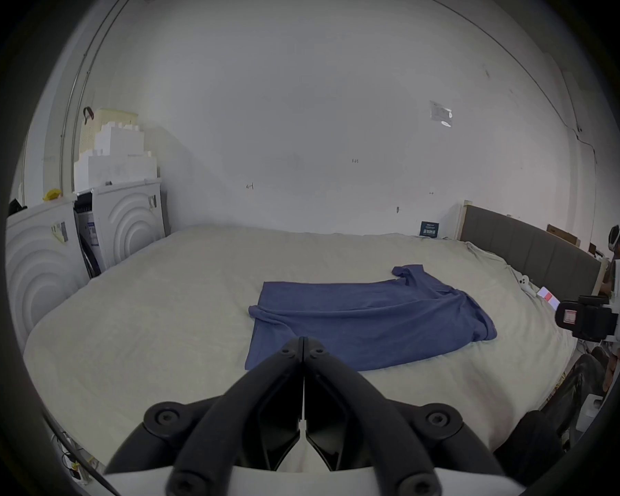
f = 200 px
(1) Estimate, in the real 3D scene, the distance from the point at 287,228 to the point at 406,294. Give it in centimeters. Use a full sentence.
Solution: The estimated distance from the point at 406,294 to the point at 287,228 is 87.0 cm.
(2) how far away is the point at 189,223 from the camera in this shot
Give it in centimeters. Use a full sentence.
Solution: Seen from the camera, the point at 189,223 lies at a depth of 118.2 cm.
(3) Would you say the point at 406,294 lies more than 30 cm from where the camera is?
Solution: yes
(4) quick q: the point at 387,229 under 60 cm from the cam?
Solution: no
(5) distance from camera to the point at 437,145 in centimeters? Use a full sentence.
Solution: The distance between the lens and the point at 437,145 is 110.0 cm.
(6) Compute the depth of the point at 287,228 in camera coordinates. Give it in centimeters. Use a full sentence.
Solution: The point at 287,228 lies at roughly 124.1 cm from the camera.
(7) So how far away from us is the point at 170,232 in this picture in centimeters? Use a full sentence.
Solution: The distance from the camera to the point at 170,232 is 118.7 cm.
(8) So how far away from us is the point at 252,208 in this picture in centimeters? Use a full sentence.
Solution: The camera's distance to the point at 252,208 comes out to 118.5 cm.
